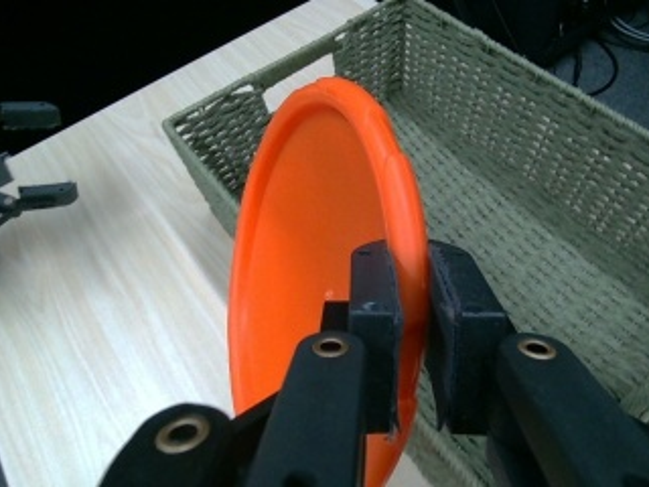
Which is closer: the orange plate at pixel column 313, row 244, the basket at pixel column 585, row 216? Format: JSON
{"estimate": "orange plate"}
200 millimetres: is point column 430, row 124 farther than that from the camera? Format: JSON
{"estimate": true}
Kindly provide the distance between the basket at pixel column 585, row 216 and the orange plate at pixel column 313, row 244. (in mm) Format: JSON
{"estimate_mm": 308}
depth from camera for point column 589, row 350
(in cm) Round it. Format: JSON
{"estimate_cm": 33}
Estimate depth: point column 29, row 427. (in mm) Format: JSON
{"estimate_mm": 379}
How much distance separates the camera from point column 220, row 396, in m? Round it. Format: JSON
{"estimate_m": 0.37}
